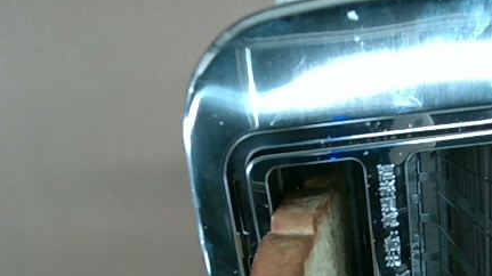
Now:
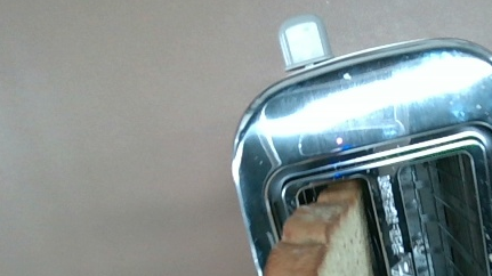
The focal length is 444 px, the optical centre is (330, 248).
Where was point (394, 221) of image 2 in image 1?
[393, 225]
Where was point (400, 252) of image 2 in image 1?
[397, 266]
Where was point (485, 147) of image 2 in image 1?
out of view
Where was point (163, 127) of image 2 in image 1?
[127, 73]
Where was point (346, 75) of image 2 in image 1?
[351, 14]
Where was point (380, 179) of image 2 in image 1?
[381, 167]
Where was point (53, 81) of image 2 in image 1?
out of view
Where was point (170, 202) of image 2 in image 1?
[128, 164]
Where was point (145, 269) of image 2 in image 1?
[93, 240]
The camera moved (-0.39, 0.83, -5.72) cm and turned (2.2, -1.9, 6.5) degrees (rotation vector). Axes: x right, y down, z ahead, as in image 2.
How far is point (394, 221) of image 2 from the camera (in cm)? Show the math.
Same point in image 1: (393, 225)
Lens distortion: small
Without the rotation = (393, 225) rotated by (-2.2, 1.9, -6.5) degrees = (406, 234)
Shift in y = 234 − 221 = 13 px
Pixels from centre = 234 − 248 = -14 px
Depth = (focal length × move down − pixels from centre × move ahead) ÷ shift = (444 × 0.83 − (-14) × (-5.72)) ÷ 13 = (368.52 − 80.08) ÷ 13 = 288.44 ÷ 13 = 22.2 cm
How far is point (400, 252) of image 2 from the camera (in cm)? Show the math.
Same point in image 1: (397, 266)
Lens distortion: small
Without the rotation = (397, 266) rotated by (-2.2, 1.9, -6.5) degrees = (415, 275)
Shift in y = 275 − 252 = 23 px
Pixels from centre = 275 − 248 = 27 px
Depth = (focal length × move down − pixels from centre × move ahead) ÷ shift = (444 × 0.83 − 27 × (-5.72)) ÷ 23 = (368.52 − (-154.44)) ÷ 23 = 522.96 ÷ 23 = 22.7 cm
